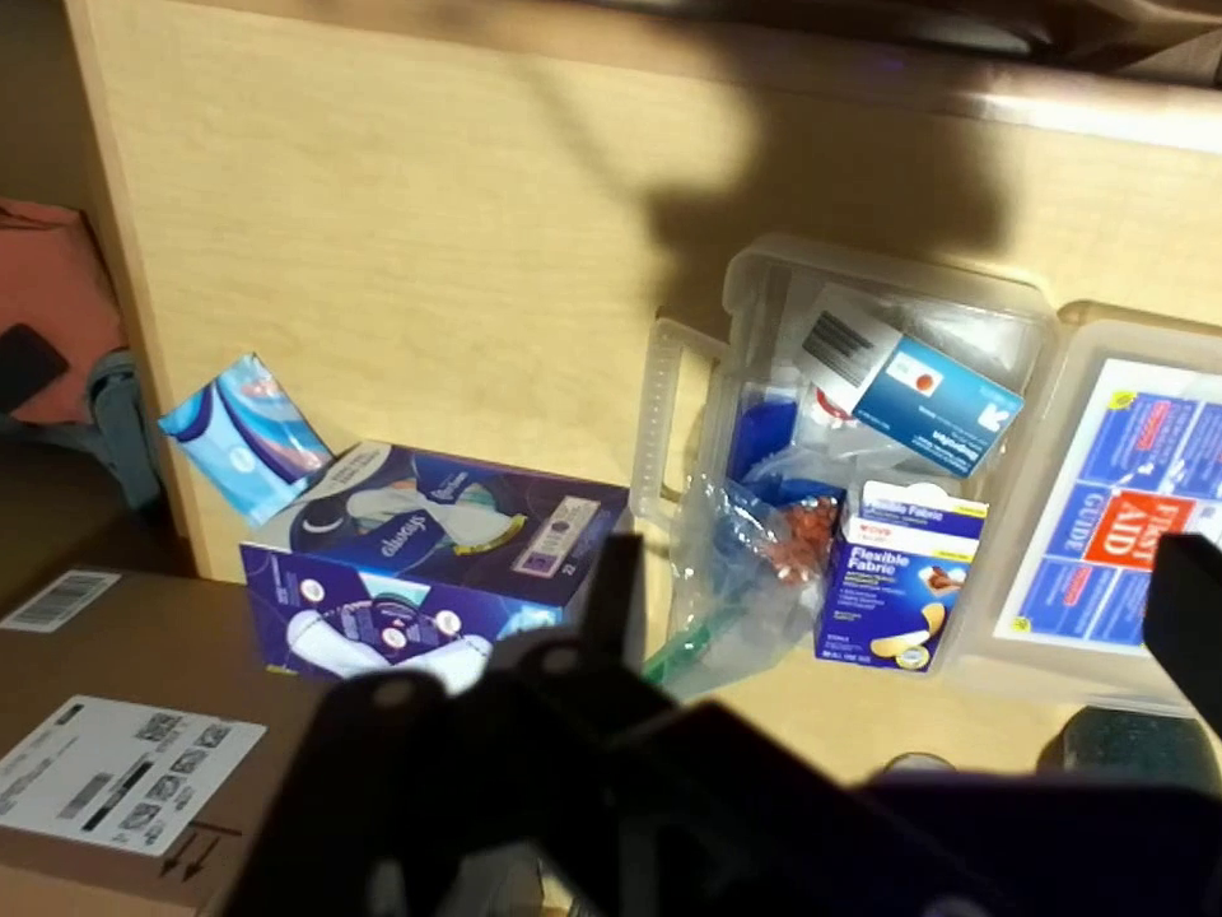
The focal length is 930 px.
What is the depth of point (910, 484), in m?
0.523
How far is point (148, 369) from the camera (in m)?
0.675
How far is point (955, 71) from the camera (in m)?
0.469
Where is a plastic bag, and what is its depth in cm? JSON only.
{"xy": [744, 585], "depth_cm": 55.3}
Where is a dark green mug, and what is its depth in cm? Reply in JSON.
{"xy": [1136, 745], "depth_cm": 61.2}
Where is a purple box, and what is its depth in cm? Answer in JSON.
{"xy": [444, 522], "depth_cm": 57.3}
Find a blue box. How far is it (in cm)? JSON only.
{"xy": [895, 594], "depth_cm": 54.8}
